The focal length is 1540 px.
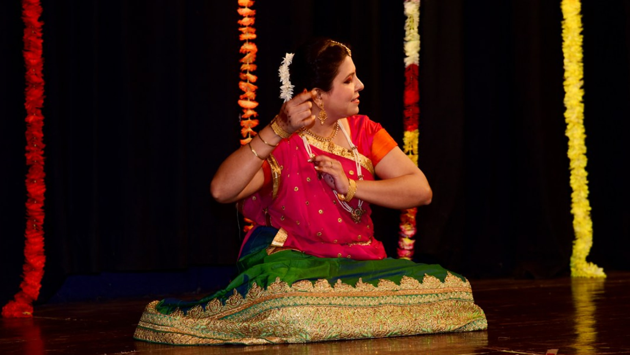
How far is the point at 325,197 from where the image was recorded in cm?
536

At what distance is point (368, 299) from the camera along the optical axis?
493 centimetres

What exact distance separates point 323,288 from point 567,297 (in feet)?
8.92

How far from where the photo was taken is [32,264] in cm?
728

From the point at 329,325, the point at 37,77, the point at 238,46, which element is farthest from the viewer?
the point at 238,46

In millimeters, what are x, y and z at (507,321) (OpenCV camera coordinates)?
(704, 526, 5613)

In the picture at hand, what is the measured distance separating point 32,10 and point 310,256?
8.96ft

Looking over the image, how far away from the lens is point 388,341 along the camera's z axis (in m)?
4.73

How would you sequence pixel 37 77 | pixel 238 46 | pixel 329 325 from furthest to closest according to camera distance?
pixel 238 46
pixel 37 77
pixel 329 325

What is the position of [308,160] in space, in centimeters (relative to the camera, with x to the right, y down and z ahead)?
(-2, -6, 535)

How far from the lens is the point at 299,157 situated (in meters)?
5.39

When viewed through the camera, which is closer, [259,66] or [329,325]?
[329,325]

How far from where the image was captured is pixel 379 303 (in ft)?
16.3

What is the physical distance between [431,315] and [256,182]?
2.45 ft

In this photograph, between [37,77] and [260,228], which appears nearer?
[260,228]

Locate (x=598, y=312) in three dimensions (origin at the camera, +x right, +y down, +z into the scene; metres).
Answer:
(1.10, 0.52, 5.97)

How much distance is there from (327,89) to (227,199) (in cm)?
58

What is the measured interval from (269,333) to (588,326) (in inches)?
45.1

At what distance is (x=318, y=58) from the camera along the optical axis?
5324mm

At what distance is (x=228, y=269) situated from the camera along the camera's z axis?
8.88 meters

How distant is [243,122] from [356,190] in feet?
11.5

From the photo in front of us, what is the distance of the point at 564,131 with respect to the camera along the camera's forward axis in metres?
10.3
